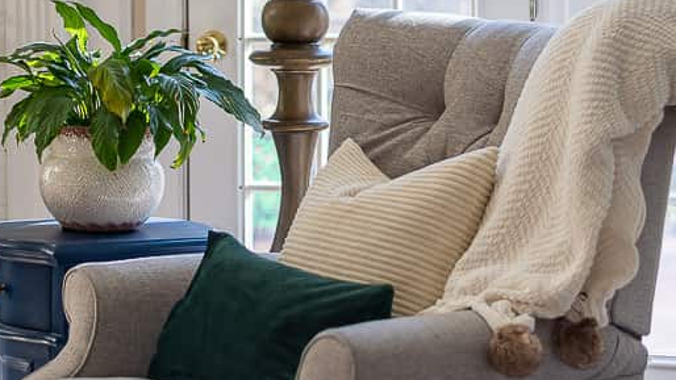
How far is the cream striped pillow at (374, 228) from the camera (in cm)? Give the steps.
Endpoints: (486, 147), (407, 316)
True span: about 29.5 cm
Span in pixels = sqrt((486 - 407)^2 + (316 - 147)^2) = 187 px
Focal length: about 1690 px
Depth = focal length * true span / span in pixels = 1690 * 29.5 / 187 = 266.6 cm
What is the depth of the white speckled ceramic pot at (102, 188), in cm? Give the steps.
Endpoints: (39, 181), (164, 181)
True span: about 22.9 cm
Span in pixels = 164 - 39 = 125 px
Depth = focal length * true span / span in pixels = 1690 * 22.9 / 125 = 309.6 cm
